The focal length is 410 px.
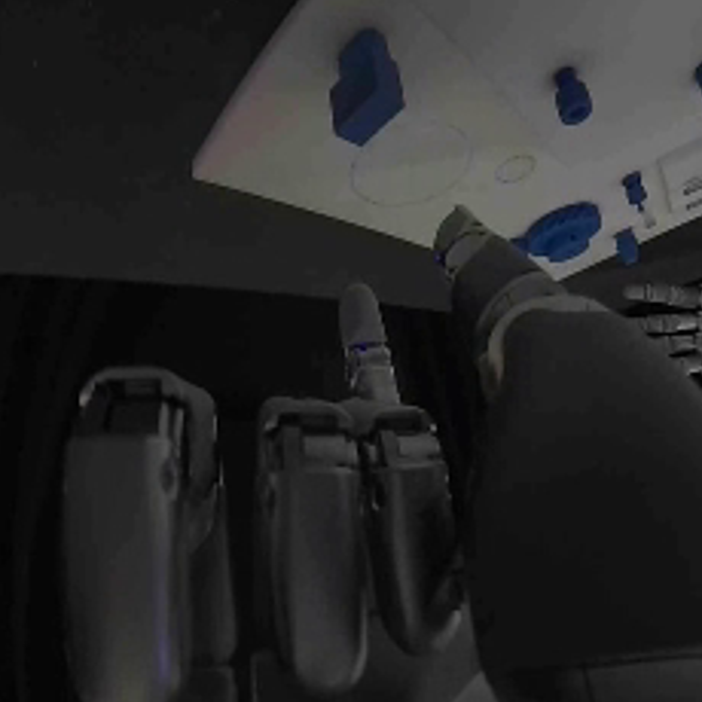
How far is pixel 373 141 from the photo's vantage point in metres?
0.173

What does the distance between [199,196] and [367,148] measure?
8.5cm

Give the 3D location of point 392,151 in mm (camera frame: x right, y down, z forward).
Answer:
(17, -74, 182)

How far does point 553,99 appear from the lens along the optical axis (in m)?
0.136

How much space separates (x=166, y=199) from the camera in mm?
193

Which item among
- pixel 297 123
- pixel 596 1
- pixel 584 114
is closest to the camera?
pixel 596 1

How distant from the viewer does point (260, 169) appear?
17.9cm

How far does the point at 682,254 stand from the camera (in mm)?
425

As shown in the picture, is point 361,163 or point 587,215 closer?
point 361,163

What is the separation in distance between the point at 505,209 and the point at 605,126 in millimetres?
98

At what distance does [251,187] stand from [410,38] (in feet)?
0.316

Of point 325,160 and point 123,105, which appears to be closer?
point 123,105

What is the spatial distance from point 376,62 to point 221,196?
0.112 m

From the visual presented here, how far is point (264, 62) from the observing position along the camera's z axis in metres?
0.128

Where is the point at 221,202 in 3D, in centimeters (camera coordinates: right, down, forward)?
(-6.8, -6.0, 20.5)

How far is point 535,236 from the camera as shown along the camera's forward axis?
27.4 cm

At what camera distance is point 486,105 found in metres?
0.157

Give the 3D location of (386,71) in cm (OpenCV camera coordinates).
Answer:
(0.8, -6.8, 11.5)

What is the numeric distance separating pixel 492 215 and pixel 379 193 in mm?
87

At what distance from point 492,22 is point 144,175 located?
15.2cm

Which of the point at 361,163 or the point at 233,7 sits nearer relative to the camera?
the point at 233,7

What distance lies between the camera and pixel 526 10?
10.0cm

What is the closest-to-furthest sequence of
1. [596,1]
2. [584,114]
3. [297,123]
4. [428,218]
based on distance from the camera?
1. [596,1]
2. [584,114]
3. [297,123]
4. [428,218]
